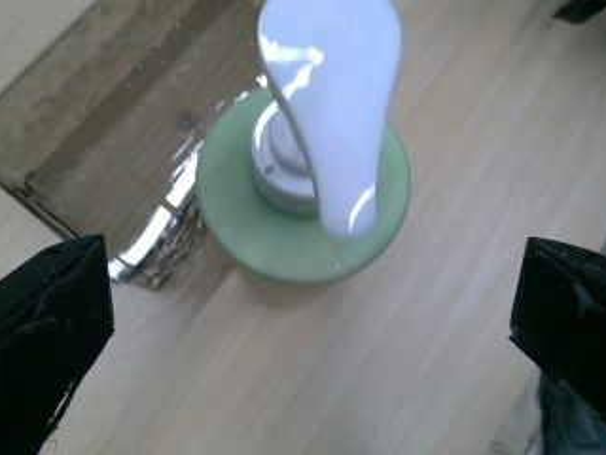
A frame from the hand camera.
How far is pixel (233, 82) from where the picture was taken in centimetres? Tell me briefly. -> It's 35.8 cm away.
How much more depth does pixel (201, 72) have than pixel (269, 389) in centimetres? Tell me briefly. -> Pixel (201, 72) is farther by 5.8 cm.
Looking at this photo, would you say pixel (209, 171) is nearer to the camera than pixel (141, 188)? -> yes
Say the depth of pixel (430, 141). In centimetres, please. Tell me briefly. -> 35.6 cm.
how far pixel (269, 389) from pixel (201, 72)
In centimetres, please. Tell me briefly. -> 27.0 cm or so.
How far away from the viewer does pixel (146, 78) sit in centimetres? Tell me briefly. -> Estimated at 35.1 cm.
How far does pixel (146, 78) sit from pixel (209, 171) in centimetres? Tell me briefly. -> Just about 25.5 cm.
